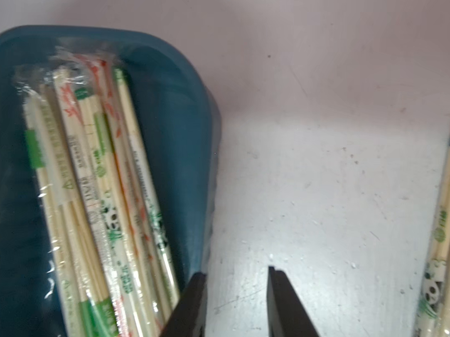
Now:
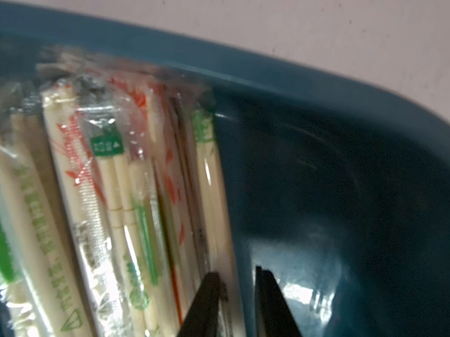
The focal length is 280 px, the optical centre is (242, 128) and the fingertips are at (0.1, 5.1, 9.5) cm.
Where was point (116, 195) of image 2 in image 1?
[87, 118]
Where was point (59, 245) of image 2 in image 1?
[61, 145]
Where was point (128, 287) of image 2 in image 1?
[94, 165]
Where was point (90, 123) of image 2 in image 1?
[75, 84]
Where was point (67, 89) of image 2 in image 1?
[64, 70]
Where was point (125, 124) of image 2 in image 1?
[89, 83]
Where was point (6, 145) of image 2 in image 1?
[38, 95]
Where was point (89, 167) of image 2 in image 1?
[74, 105]
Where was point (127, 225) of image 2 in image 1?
[93, 133]
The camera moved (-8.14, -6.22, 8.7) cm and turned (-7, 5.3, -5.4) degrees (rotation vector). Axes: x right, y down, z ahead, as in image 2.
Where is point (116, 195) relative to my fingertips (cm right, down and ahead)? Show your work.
Match in image 1: (87, 118)
Lens distortion: small
Without the rotation = (87, 118) rotated by (7, -5.3, 5.4) degrees = (52, 65)
Shift in y = 65 − 195 = -130 px
Pixels from centre = 65 − 128 = -63 px
Depth = (focal length × move down − pixels from centre × move ahead) ÷ shift = (280 × (-6.22) − (-63) × 8.7) ÷ (-130) = (-1741.6 − (-548.1)) ÷ (-130) = -1193.5 ÷ (-130) = 9.2 cm
Right of the camera = (x − centre x) × depth ÷ focal length = (116 − 242) × 9.2 ÷ 280 = -4.1 cm
Down from the camera = (y − centre y) × depth ÷ focal length = (195 − 128) × 9.2 ÷ 280 = 2.2 cm
Offset = (right, down, depth) − fingertips = (-4.1, 2.2, 9.2) − (0.1, 5.1, 9.5) = (-4.2, -2.9, -0.3) cm
Between the fingers? no
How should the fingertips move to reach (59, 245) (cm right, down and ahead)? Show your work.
Match in image 1: (61, 145)
Lens distortion: small
Without the rotation = (61, 145) rotated by (7, -5.3, 5.4) degrees = (22, 91)
Shift in y = 91 − 245 = -154 px
Pixels from centre = 91 − 128 = -37 px
Depth = (focal length × move down − pixels from centre × move ahead) ÷ shift = (280 × (-6.22) − (-37) × 8.7) ÷ (-154) = (-1741.6 − (-321.9)) ÷ (-154) = -1419.7 ÷ (-154) = 9.2 cm
Right of the camera ≈ -6.0 cm
Down from the camera ≈ 3.6 cm
Offset = (right, down, depth) − fingertips = (-6.0, 3.6, 9.2) − (0.1, 5.1, 9.5) = (-6.1, -1.5, -0.3) cm
Between the fingers? no
